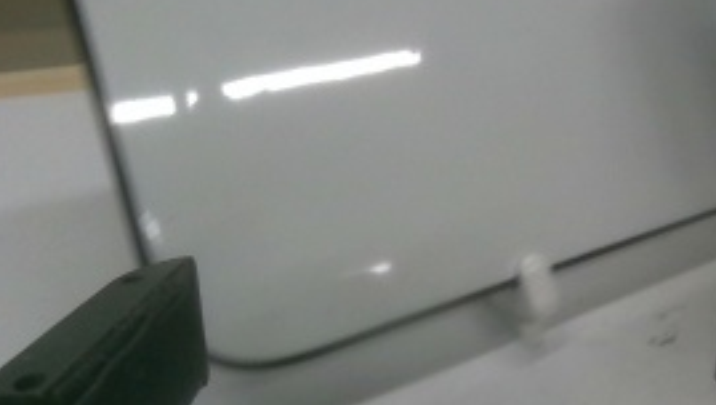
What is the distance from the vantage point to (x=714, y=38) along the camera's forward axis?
257 millimetres

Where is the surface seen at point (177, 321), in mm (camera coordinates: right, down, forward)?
(-26, 17, 84)

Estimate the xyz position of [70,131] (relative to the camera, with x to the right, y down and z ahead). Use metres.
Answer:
(-0.156, -0.038, 0.330)

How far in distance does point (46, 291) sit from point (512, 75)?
19.8 cm

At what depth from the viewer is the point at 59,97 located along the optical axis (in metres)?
0.36

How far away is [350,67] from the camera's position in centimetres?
19.3

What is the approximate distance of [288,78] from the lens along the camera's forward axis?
7.29 inches

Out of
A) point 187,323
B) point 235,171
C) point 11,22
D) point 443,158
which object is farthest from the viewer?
point 11,22

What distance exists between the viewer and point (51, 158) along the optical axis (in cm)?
30.9

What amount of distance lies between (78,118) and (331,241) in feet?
0.74

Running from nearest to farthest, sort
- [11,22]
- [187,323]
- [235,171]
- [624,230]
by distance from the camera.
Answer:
[187,323] → [235,171] → [624,230] → [11,22]

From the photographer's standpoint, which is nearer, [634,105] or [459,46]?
[459,46]

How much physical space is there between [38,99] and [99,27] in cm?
22.1

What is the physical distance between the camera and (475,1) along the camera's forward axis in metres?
0.21

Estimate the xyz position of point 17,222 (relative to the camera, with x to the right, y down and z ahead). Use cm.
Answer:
(-15.0, 0.9, 26.7)

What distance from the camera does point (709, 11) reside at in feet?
0.85

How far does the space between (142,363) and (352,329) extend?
112mm

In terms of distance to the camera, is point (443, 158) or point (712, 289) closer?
point (443, 158)

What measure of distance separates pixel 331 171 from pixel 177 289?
0.10 m

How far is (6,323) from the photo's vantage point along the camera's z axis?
0.22 metres

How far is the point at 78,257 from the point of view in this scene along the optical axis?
25.0cm

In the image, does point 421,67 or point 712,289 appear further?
point 712,289

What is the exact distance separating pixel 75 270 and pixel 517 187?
0.589 ft
